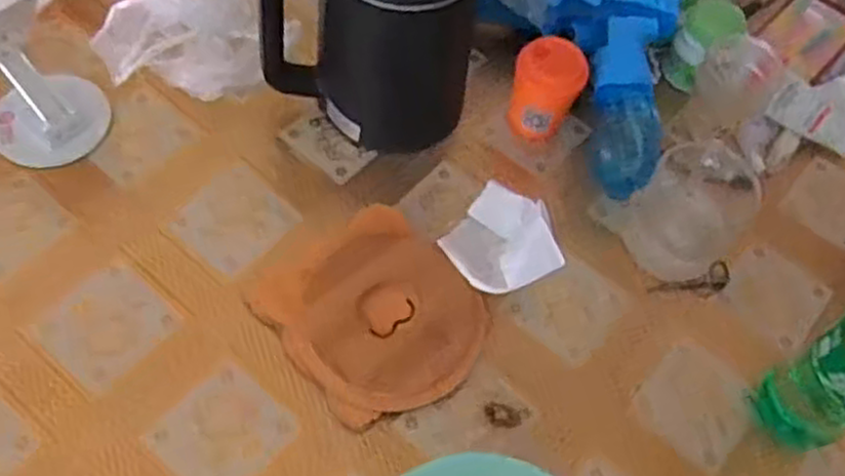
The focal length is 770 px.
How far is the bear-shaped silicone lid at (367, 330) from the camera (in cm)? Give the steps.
Opposite edges: (313, 239), (444, 397)
Real size ~ 15.5 cm
Apparent size = sqrt((444 - 313)**2 + (397 - 239)**2) = 205 px
Distance = focal length * real size / apparent size = 770 * 15.5 / 205 = 58.2 cm
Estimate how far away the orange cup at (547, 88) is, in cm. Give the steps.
Opposite edges: (543, 36), (543, 140)
Real size ~ 8.9 cm
Apparent size = 140 - 36 = 104 px
Distance = focal length * real size / apparent size = 770 * 8.9 / 104 = 65.9 cm
